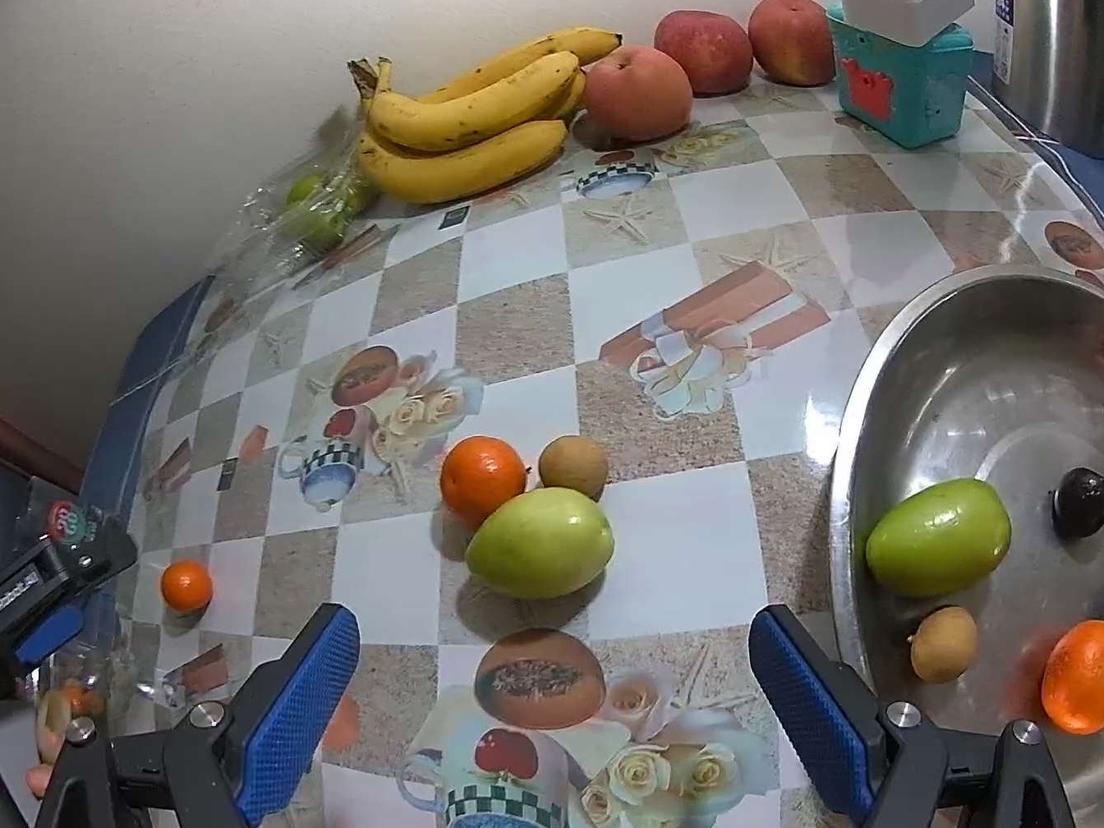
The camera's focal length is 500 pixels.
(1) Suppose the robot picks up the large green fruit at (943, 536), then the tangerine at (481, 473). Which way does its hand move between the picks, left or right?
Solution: left
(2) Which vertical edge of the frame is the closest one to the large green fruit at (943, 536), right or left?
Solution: right
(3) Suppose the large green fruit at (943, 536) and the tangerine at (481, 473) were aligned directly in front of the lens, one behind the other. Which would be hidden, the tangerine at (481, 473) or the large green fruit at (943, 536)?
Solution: the tangerine
